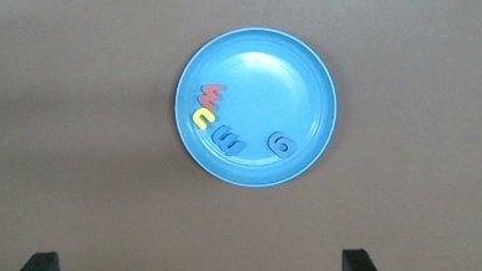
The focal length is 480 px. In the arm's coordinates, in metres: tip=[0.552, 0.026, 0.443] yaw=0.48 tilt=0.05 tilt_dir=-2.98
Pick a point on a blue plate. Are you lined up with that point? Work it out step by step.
Blue plate: pixel (253, 93)
Spot straight below the gripper: (237, 95)
Error right in the image ≈ 0.021 m
Error up in the image ≈ 0.003 m
Image right, in the arm's axes = (cos(yaw), sin(yaw)) = (cos(0.48), sin(0.48)) = (0.887, 0.462)
Image up, in the arm's axes = (-sin(yaw), cos(yaw)) = (-0.462, 0.887)
Move = error right * image right + error up * image up = 0.021 * (0.887, 0.462) + 0.003 * (-0.462, 0.887) = (0.017, 0.012) m
Goal = tip + move = (0.552, 0.026) + (0.017, 0.012) = (0.569, 0.038) m
Length of the move = sqrt(0.017^2 + 0.012^2) = 0.021 m
Lined up (within 0.02 m)? 0.021 >= 0.02, so no
